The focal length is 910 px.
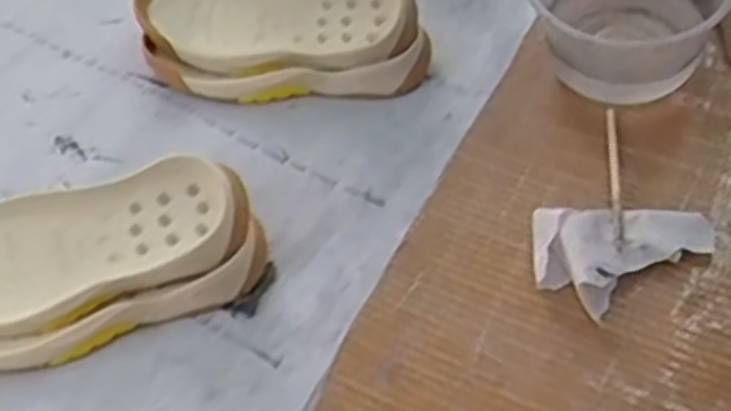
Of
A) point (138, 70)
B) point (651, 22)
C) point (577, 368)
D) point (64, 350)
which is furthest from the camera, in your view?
point (138, 70)

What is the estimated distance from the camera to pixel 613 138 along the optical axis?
0.60 m

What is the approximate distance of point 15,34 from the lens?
30.58 inches

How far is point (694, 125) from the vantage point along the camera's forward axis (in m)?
0.60

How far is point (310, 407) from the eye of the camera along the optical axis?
0.51 meters

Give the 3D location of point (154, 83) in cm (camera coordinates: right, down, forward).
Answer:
(-16.5, -9.6, 71.8)

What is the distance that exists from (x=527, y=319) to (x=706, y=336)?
0.10 meters

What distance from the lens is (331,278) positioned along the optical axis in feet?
1.96

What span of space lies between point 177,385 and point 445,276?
0.18 metres

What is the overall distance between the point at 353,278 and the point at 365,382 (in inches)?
3.70

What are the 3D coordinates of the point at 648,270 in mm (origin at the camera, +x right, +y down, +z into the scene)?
(169, 39, 535)

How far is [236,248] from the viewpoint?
22.54 inches

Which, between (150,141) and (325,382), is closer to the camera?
(325,382)

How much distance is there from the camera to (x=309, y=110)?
692mm

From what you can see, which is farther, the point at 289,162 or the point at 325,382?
the point at 289,162

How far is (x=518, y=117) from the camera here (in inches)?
24.39

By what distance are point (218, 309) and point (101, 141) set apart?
0.18 metres

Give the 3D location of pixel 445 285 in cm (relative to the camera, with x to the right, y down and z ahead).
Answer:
(4.8, 4.8, 54.7)

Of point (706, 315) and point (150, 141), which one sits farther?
point (150, 141)

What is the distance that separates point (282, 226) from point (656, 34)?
11.81 inches

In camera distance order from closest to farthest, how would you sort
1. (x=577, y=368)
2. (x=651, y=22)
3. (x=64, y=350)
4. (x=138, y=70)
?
1. (x=577, y=368)
2. (x=64, y=350)
3. (x=651, y=22)
4. (x=138, y=70)

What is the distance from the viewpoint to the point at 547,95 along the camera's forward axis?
629 millimetres

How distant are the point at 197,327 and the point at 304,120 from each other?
0.18m
